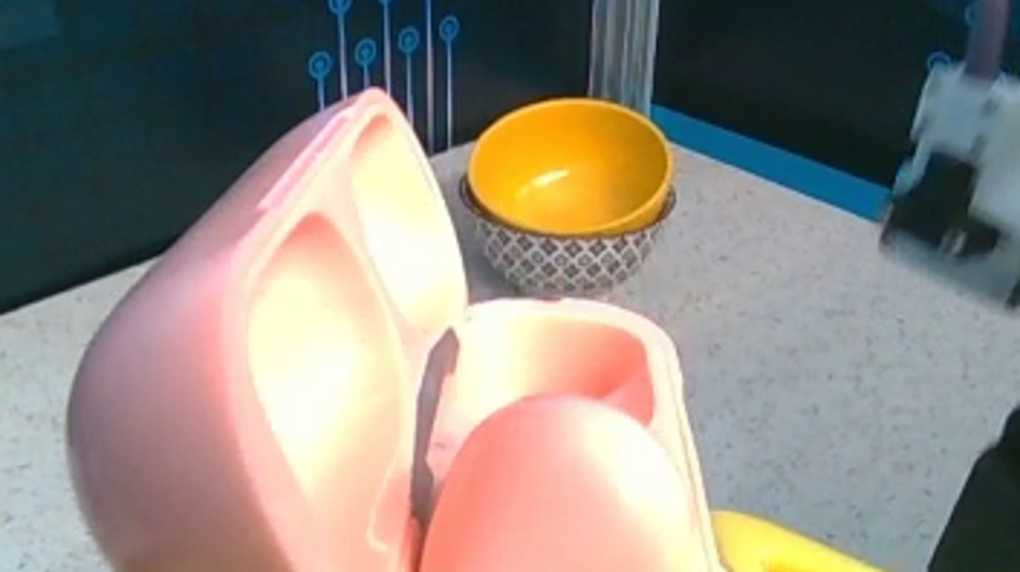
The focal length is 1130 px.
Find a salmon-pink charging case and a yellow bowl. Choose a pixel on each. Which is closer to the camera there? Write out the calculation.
Salmon-pink charging case: pixel (247, 385), depth ≈ 4.9 cm
Yellow bowl: pixel (579, 169), depth ≈ 65.5 cm
Comparison: 4.9 < 65.5
Closer: salmon-pink charging case
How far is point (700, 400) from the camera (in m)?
0.557
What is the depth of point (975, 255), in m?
0.257
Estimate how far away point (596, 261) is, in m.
0.584
